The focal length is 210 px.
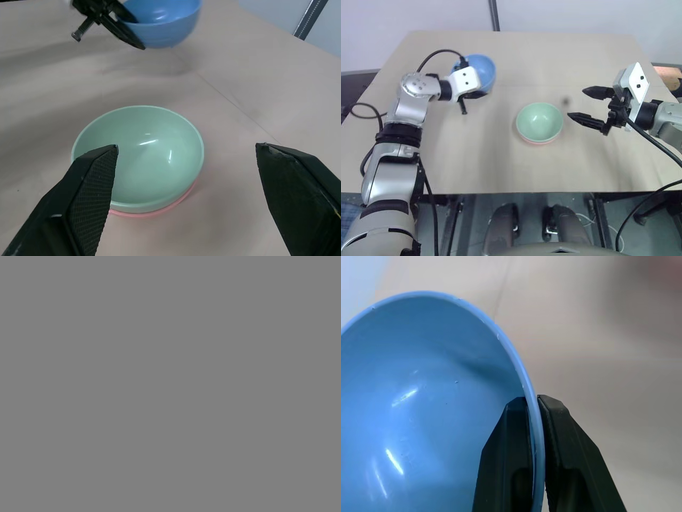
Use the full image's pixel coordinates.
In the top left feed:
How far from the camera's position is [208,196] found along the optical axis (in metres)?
0.241

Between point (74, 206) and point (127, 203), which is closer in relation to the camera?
point (74, 206)

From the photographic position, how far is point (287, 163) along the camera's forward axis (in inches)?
2.90

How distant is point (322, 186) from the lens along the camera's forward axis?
0.200ft

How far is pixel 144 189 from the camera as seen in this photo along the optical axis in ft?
0.778

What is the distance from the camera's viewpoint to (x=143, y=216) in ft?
0.717

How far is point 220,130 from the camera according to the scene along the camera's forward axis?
324 mm

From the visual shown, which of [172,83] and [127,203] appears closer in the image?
[127,203]

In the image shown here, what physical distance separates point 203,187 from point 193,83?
215mm

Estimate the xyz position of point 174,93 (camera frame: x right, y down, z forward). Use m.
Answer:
(0.012, -0.061, 0.371)

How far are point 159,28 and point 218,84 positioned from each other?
0.507ft

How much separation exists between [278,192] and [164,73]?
13.86 inches

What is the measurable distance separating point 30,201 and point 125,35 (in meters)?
0.257

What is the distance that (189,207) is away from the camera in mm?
231

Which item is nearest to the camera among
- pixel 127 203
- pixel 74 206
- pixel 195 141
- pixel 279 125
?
pixel 74 206

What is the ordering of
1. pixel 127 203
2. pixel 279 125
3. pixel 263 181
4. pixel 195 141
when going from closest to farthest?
pixel 263 181
pixel 127 203
pixel 195 141
pixel 279 125

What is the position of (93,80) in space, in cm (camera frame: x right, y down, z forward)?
(-13.1, -8.3, 36.9)

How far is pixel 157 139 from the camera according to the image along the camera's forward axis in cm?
27.4

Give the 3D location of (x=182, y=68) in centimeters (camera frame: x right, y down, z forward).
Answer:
(2.8, -11.9, 42.2)

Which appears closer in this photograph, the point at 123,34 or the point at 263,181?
the point at 263,181

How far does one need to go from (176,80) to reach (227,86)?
3.92 inches

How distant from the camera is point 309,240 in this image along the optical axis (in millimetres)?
63

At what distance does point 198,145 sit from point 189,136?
0.024 m
